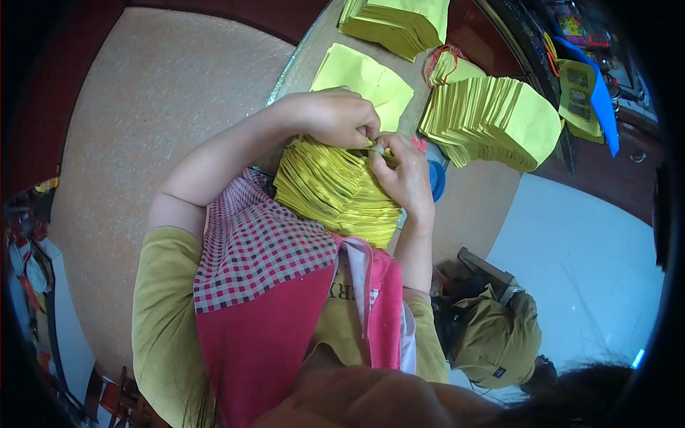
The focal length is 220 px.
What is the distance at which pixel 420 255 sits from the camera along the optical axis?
0.344 meters

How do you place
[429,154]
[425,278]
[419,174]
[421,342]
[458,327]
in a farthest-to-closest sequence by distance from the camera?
[458,327]
[429,154]
[425,278]
[419,174]
[421,342]

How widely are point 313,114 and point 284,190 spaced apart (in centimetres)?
12.5

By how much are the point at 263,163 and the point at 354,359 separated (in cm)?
35.4

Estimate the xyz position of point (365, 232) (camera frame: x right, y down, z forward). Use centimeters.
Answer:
(4.8, 2.7, 35.8)

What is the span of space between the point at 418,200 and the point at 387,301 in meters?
0.146

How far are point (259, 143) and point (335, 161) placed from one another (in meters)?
0.122

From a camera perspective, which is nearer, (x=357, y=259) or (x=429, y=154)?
(x=357, y=259)

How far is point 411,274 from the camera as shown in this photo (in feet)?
1.177

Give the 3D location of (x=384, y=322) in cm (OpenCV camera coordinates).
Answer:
(5.5, 12.2, 22.5)

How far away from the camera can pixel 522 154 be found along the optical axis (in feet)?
0.933

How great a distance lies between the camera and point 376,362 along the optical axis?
187mm

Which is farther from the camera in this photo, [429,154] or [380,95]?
[429,154]

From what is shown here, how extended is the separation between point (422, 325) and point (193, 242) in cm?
31.3

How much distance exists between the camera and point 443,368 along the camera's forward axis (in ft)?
0.661

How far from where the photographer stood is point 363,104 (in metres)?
0.225

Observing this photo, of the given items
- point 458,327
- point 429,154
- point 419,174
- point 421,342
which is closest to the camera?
point 421,342

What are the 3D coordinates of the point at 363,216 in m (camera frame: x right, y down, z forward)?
(0.041, 0.001, 0.326)

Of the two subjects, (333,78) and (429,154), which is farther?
(429,154)

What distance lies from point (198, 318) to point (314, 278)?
0.384 ft

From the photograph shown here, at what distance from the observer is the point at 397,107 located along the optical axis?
0.364 meters

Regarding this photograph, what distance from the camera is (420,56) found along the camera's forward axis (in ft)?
1.307

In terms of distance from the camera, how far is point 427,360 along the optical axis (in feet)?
0.678
